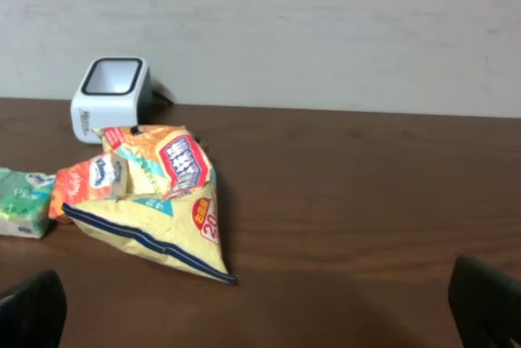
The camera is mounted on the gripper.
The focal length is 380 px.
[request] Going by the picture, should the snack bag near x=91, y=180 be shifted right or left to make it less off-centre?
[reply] right
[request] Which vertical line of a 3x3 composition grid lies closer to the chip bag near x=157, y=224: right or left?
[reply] left
